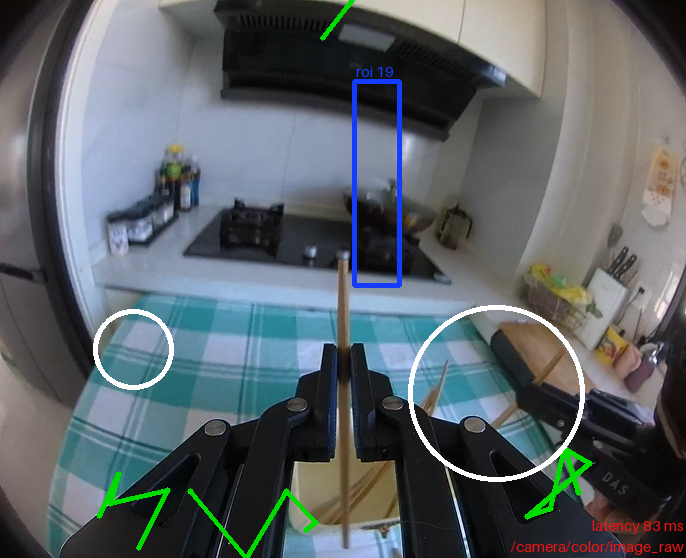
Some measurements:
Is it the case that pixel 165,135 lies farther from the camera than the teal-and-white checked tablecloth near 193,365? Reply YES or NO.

YES

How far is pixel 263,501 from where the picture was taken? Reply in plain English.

Roughly 4.0 centimeters.

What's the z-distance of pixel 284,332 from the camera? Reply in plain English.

The camera is 51.9 centimeters from pixel 284,332.

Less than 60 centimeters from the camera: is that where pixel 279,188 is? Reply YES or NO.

NO

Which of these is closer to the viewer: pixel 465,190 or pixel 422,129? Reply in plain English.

Pixel 422,129, by the look of it.

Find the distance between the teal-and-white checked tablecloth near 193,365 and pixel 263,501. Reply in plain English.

Close to 43.6 centimeters.

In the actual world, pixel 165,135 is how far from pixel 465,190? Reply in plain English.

Estimated: 126.5 centimeters.

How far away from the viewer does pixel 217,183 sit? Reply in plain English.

It's roughly 93.4 centimeters from the lens.

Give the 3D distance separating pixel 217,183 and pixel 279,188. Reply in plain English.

The distance is about 26.3 centimeters.

